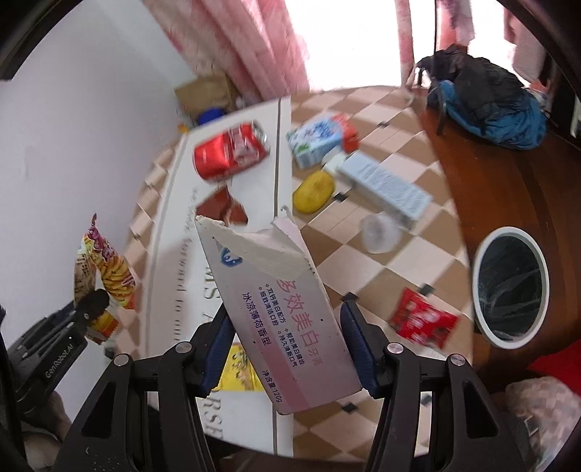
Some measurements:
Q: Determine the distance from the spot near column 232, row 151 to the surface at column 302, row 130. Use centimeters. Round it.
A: 10 cm
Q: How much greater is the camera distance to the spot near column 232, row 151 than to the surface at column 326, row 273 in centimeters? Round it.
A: 6 cm
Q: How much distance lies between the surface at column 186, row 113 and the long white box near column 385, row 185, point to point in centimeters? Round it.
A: 114 cm
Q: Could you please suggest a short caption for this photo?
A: Robot gripper above a cluttered table
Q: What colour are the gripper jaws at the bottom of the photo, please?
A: Black
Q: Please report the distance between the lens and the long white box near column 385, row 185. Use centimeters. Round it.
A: 21 cm
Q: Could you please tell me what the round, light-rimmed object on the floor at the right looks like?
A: It looks like a basin or bowl.
